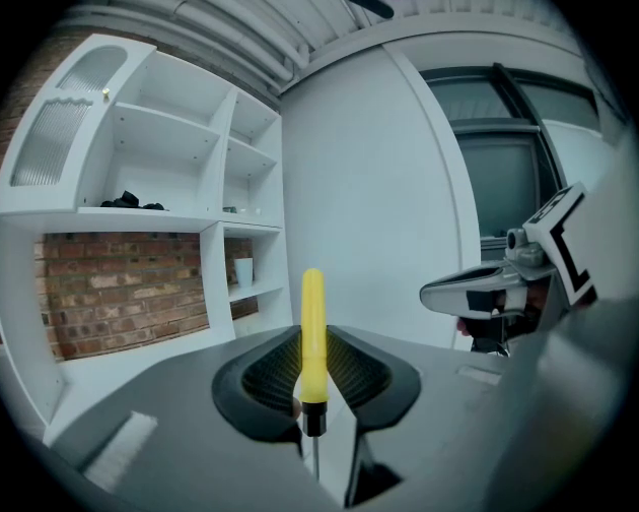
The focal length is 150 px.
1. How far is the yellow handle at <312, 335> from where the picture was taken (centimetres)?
10.2
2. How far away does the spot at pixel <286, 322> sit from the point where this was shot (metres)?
0.676
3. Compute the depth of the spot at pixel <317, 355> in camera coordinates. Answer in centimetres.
9.8
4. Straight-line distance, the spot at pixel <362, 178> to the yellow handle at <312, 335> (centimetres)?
88.2
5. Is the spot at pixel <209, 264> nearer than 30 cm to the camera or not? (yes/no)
no
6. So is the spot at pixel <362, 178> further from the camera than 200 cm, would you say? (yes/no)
no
